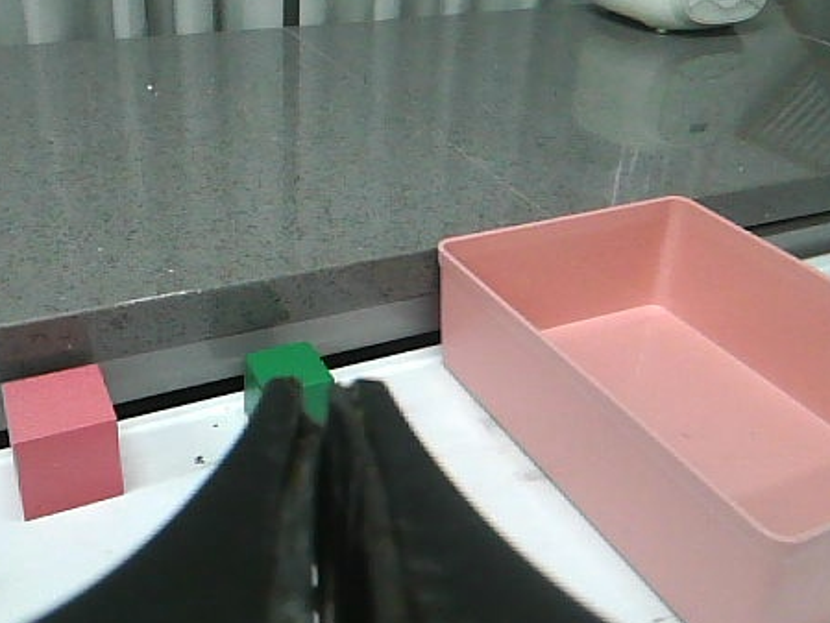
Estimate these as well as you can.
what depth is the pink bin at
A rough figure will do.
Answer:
Around 67 cm.
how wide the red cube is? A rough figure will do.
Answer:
Around 6 cm.
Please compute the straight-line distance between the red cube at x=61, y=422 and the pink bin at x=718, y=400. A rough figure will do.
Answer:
Around 46 cm.
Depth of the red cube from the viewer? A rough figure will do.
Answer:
Around 53 cm.
